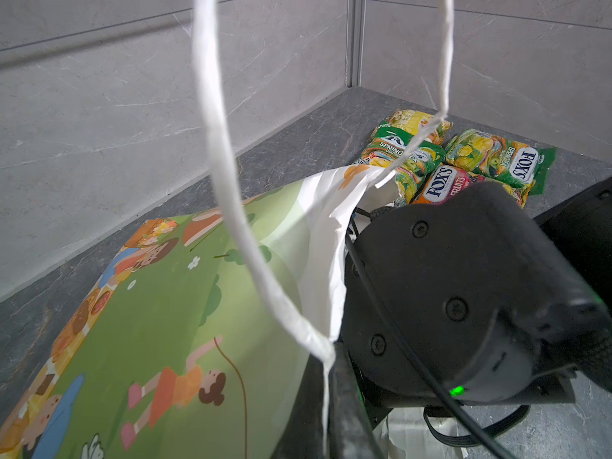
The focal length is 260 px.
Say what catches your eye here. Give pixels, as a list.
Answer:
- cord handle [220, 139]

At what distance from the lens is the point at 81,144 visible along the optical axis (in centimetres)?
37.9

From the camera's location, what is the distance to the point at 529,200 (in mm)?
398

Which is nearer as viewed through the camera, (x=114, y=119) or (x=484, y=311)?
(x=484, y=311)

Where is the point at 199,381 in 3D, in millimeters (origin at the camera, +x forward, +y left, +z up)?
(129, 49, -66)

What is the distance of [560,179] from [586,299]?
54.2 centimetres

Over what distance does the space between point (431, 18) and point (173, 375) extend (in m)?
0.756

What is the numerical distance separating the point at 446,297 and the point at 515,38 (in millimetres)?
673

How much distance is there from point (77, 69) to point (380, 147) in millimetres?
432

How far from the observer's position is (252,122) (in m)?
0.564

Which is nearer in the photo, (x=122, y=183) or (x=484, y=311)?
(x=484, y=311)

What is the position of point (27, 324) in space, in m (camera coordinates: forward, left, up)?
(0.346, 0.330, -0.106)

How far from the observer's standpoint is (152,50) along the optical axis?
1.261 feet

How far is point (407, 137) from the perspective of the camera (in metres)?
0.461

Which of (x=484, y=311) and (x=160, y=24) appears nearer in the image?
(x=484, y=311)

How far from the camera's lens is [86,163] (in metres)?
0.392

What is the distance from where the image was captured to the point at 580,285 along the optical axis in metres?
0.061

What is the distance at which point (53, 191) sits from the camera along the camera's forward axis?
15.01 inches
